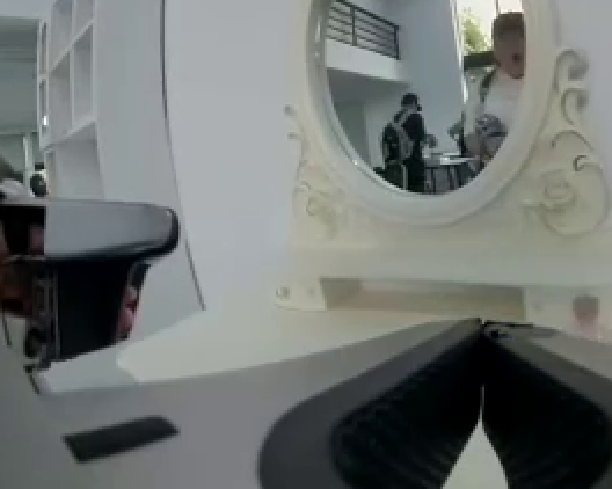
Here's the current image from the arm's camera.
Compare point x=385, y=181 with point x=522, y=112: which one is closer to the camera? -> Point x=522, y=112
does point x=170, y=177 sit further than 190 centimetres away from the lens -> Nope
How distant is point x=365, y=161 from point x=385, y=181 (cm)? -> 6.3 centimetres
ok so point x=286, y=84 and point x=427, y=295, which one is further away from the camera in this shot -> Point x=286, y=84
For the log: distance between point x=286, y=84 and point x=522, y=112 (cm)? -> 54.9 centimetres
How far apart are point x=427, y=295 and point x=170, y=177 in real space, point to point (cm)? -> 102.3 centimetres
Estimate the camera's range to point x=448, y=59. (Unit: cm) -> 52.7 centimetres
